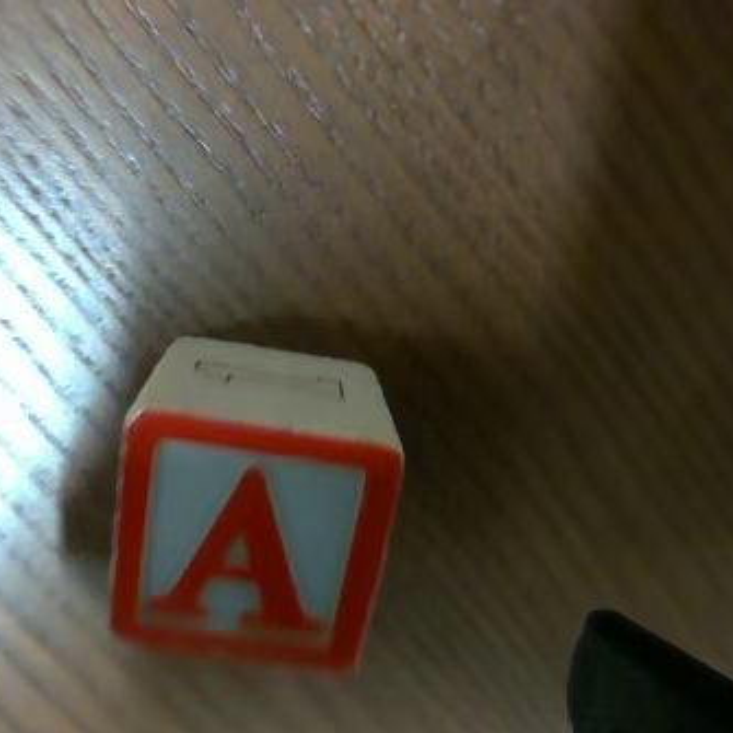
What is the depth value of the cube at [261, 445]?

7.5cm

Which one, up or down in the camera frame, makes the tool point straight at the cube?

Up

